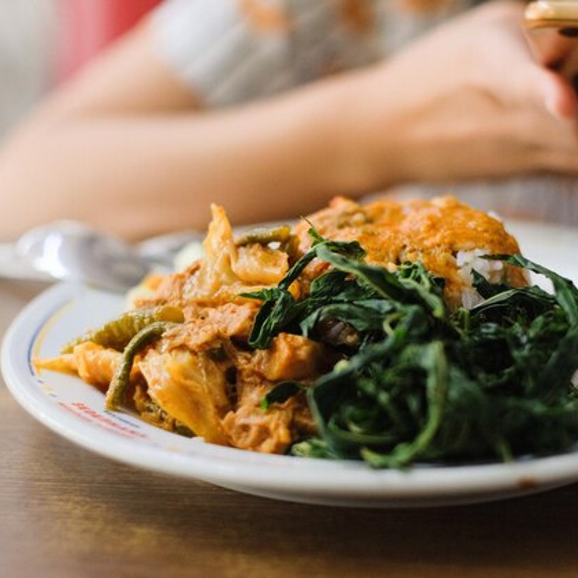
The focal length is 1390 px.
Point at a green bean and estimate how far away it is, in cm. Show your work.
Position in the image: (126, 327)
Opposite edges: (62, 350), (179, 309)
Size in pixels = √((179 - 62)² + (350 - 309)²) = 124 px
Physical size ≈ 3.9 cm
Distance from the camera = focal length · physical size / size in pixels = 1390 · 3.9 / 124 = 43.7 cm
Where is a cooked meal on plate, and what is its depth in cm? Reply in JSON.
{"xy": [389, 342], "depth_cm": 38.4}
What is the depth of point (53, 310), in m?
0.496
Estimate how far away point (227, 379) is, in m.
0.417
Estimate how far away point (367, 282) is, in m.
0.409
